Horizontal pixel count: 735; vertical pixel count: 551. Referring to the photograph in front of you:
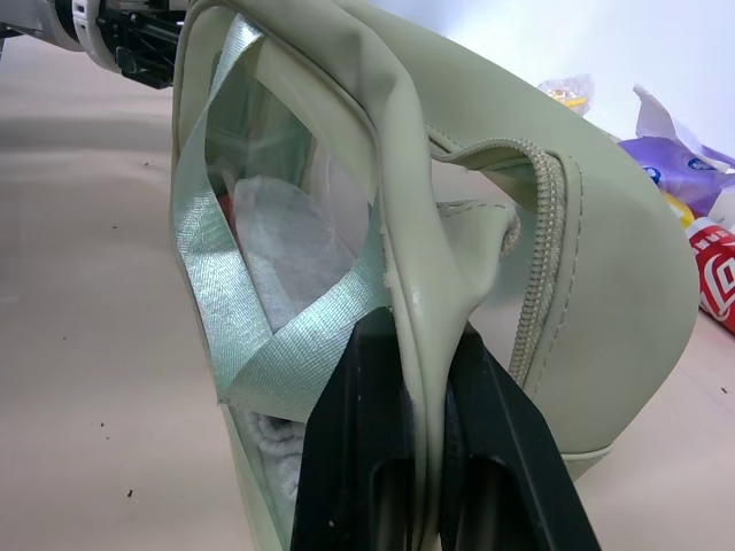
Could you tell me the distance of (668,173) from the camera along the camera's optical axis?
40.3 cm

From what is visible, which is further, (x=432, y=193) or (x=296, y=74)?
(x=296, y=74)

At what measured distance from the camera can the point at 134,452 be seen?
0.183 metres

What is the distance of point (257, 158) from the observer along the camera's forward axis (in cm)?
21.6

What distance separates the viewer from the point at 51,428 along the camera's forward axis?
0.184m

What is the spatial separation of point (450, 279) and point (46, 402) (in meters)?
0.199

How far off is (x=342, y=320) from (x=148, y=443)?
0.131 meters

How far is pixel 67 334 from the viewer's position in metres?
0.220

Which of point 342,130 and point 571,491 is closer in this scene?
point 571,491

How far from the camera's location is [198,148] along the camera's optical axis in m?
0.180

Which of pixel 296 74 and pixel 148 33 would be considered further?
pixel 148 33

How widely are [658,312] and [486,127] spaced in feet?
0.190

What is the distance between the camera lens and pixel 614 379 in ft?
0.342

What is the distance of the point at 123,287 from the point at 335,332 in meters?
0.191

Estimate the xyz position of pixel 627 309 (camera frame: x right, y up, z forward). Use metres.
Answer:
(0.057, -0.007, 0.097)

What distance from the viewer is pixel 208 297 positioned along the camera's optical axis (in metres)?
0.169

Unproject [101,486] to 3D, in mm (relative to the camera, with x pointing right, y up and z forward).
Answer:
(-100, -81, 171)

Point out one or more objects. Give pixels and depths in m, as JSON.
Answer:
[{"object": "fabric", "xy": [402, 230], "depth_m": 0.076}]
